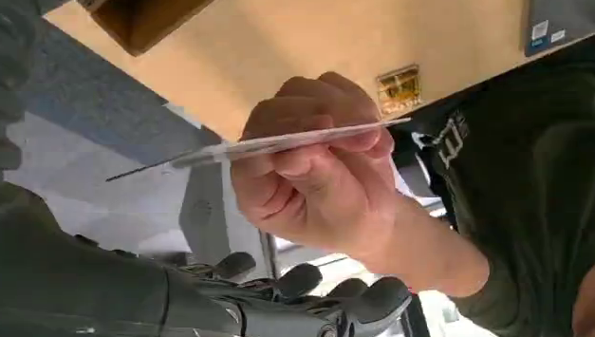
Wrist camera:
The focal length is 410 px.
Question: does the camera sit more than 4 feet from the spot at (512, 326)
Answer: no

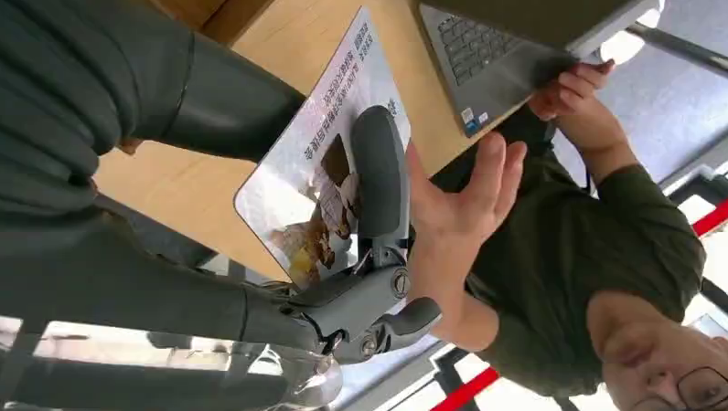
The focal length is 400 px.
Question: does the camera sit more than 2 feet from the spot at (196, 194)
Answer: no

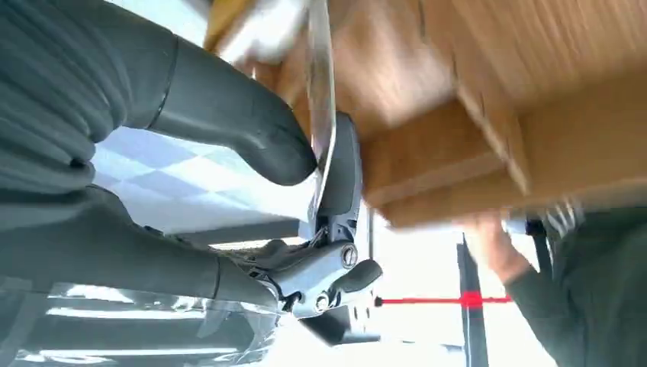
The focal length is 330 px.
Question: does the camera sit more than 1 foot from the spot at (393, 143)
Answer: no

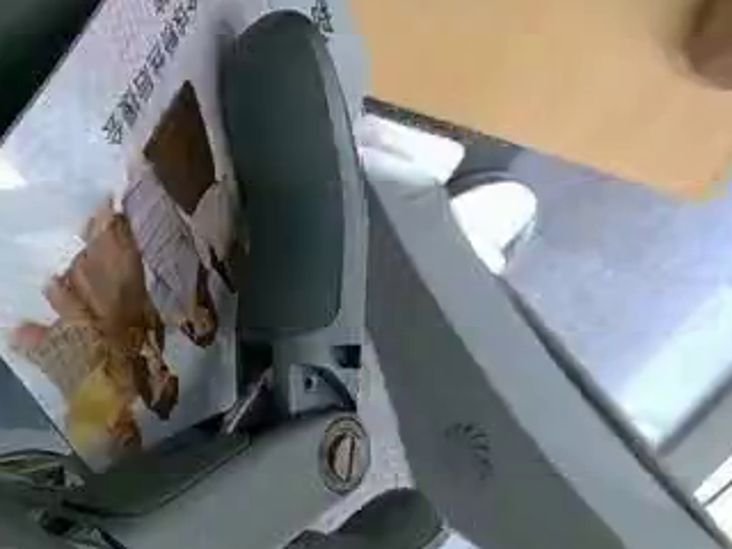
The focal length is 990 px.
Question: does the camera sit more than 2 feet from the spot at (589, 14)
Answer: no

